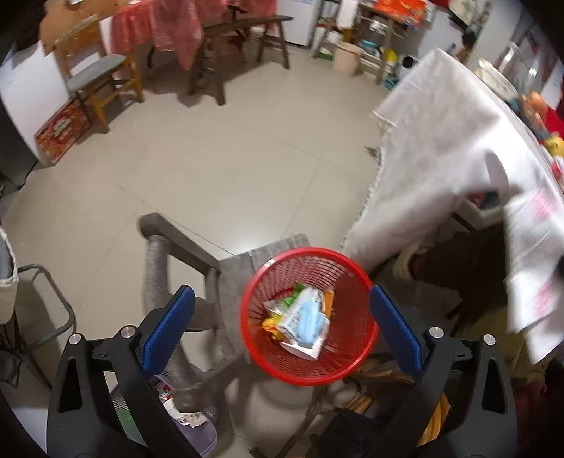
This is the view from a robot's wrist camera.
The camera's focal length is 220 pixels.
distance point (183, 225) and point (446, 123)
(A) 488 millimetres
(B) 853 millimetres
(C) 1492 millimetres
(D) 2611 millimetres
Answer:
(B)
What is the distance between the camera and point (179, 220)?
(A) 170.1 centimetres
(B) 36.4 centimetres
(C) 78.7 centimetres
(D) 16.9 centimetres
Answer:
(C)
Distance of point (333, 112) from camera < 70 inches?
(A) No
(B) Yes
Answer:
(B)
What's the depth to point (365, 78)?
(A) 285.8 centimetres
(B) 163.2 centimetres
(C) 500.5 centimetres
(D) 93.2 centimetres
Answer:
(B)
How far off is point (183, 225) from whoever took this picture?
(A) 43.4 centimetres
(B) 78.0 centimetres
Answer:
(B)
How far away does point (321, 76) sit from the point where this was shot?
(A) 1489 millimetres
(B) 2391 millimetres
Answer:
(A)
